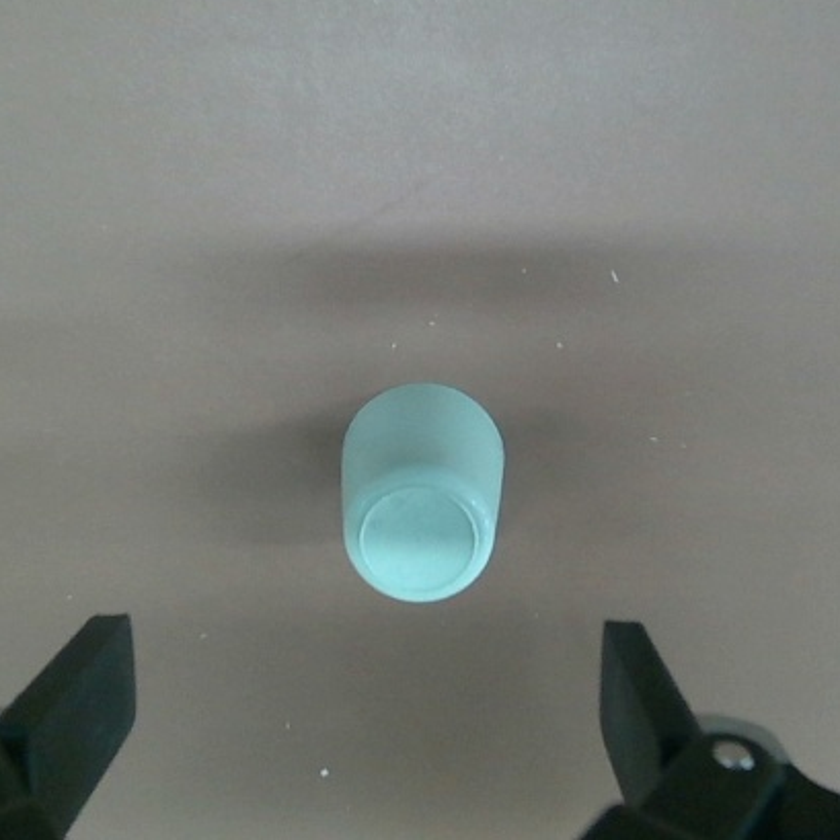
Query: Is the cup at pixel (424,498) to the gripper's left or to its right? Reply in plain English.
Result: Relative to the gripper, the cup at pixel (424,498) is on the right.
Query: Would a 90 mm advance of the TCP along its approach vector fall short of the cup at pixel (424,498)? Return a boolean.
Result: true
